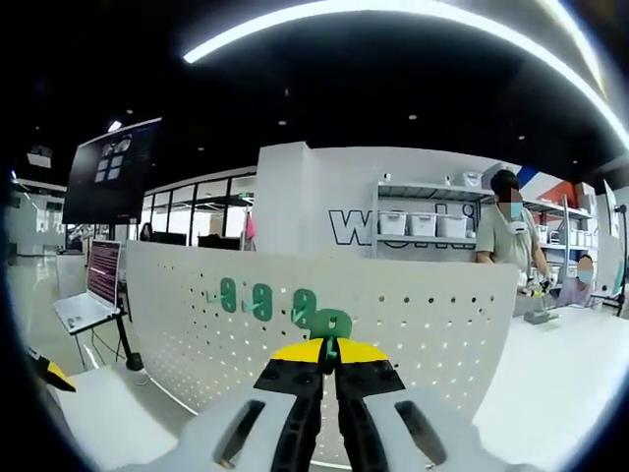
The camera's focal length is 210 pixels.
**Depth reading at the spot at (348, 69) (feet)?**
Roughly 5.1 ft

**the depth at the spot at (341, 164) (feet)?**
Roughly 9.1 ft

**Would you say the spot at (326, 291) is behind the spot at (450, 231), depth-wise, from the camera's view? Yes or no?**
No

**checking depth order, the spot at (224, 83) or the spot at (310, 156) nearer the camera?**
The spot at (224, 83)

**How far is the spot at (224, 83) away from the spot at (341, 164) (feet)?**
Roughly 6.3 ft

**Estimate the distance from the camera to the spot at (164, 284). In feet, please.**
Roughly 0.9 ft

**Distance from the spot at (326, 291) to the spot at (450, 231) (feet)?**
Roughly 7.2 ft

